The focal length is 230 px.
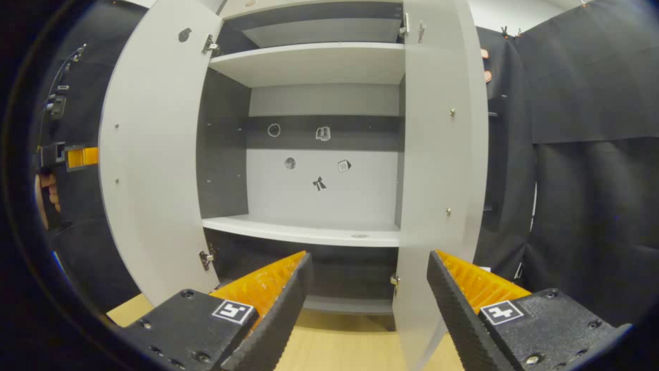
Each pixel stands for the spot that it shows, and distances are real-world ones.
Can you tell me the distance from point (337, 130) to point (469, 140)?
1.932ft

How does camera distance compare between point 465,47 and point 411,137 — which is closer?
point 465,47

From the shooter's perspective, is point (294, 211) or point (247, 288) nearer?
point (247, 288)

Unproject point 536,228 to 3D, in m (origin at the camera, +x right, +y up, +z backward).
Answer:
(1.025, -0.283, -0.780)

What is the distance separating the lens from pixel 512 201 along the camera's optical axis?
838mm

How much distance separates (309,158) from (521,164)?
981mm

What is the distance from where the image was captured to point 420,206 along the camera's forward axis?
0.964 ft

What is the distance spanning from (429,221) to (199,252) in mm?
536

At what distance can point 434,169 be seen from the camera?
23.3cm

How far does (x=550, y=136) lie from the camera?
654 millimetres

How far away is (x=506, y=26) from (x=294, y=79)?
1.285 m

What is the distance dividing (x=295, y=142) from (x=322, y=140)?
91 mm

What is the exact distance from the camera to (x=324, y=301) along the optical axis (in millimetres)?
549

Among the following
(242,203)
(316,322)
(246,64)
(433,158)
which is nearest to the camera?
(433,158)

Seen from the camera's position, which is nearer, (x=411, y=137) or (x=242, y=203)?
(x=411, y=137)

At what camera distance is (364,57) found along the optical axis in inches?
16.91

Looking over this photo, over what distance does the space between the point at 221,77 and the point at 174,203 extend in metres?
0.405

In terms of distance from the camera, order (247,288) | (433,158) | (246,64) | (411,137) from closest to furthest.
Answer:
(247,288), (433,158), (411,137), (246,64)

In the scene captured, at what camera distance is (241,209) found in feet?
2.426

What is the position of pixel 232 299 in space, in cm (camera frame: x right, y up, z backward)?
(-5.1, -6.5, -9.3)

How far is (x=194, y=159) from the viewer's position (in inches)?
18.74

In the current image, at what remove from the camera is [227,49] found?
19.40 inches

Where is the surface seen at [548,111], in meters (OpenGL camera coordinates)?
(1.002, 0.378, -0.628)
